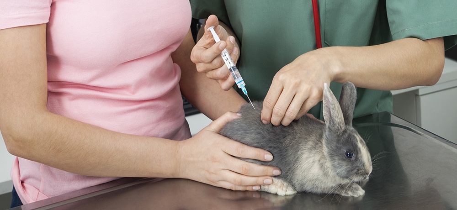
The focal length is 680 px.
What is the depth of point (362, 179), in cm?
104.6
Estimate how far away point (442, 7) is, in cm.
109.3
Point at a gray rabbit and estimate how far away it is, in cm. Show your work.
Position in the image: (309, 147)
Edge pixels: (221, 131), (371, 161)
Span in pixels = √((371 - 221)² + (161 - 131)²) = 153 px
Actual span ≈ 23.7 cm
Depth = focal length · actual span / span in pixels = 680 · 23.7 / 153 = 105.3 cm
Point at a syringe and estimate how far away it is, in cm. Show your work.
Position in the image: (231, 66)
Edge pixels: (209, 27), (254, 108)
Span in pixels = √((254 - 209)² + (108 - 27)²) = 93 px
Actual span ≈ 15.3 cm
Depth = focal length · actual span / span in pixels = 680 · 15.3 / 93 = 111.9 cm
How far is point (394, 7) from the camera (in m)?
1.12
